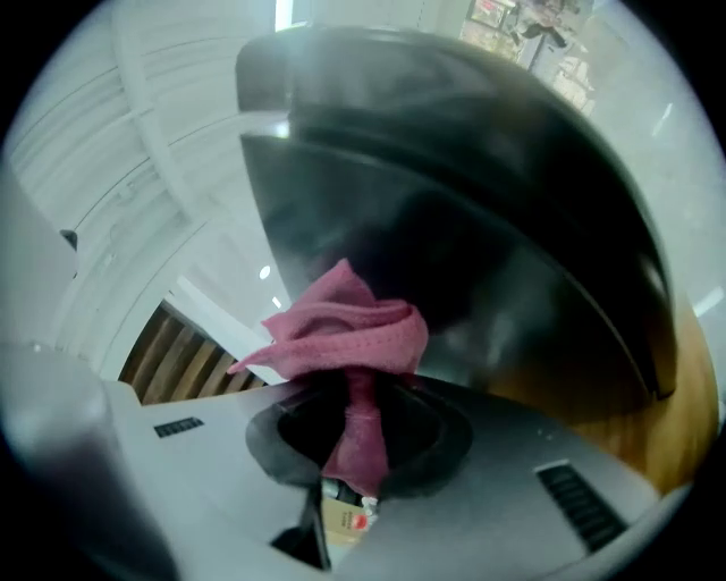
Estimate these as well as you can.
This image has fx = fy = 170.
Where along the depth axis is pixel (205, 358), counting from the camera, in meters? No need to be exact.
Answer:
1.38
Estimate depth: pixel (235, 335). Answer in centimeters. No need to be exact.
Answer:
96
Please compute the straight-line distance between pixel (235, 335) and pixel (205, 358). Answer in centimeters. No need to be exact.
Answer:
102
